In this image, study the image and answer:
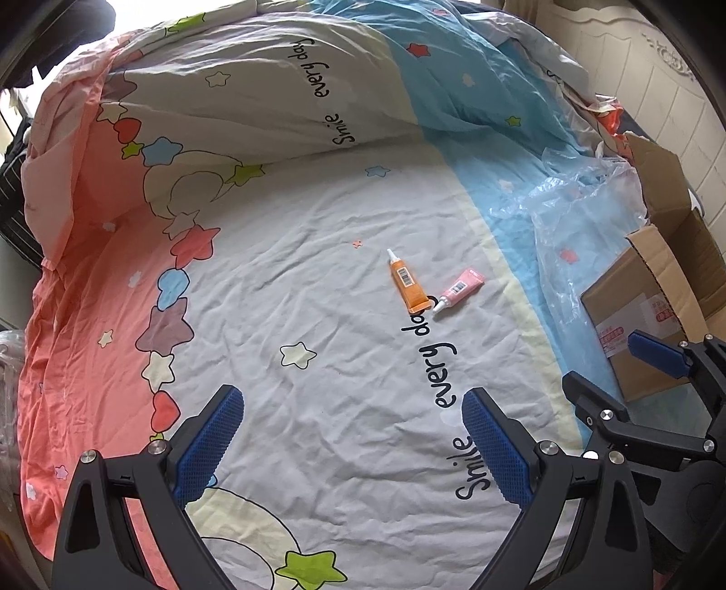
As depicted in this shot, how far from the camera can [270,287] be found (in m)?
0.30

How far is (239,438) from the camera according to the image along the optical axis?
0.23 m

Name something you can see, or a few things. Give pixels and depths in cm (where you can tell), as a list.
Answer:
- patterned sheet (295, 295): 29.3 cm
- open cardboard box (645, 318)
- folded duvet (272, 91): 28.6 cm
- pink tube (458, 291): 27.4 cm
- orange tube (407, 286): 27.9 cm

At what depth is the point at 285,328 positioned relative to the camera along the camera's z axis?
0.910ft

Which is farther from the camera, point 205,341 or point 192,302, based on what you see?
point 192,302

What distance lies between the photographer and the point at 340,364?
0.849 ft

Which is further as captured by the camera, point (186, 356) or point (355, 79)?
point (355, 79)

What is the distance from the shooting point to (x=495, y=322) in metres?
0.26

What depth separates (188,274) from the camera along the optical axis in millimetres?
320

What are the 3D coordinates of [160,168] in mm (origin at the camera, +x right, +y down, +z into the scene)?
(-305, -225, 324)

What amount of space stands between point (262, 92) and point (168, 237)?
25.7 centimetres

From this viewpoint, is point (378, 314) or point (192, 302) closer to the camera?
point (378, 314)

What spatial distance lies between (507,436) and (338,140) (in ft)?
1.41

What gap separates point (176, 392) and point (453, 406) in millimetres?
288

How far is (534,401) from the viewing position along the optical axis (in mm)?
225

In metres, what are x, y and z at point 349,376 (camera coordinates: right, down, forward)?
(-0.003, 0.061, 0.253)

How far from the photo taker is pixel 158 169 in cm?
32.5

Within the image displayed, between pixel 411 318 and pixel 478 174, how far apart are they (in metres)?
0.27
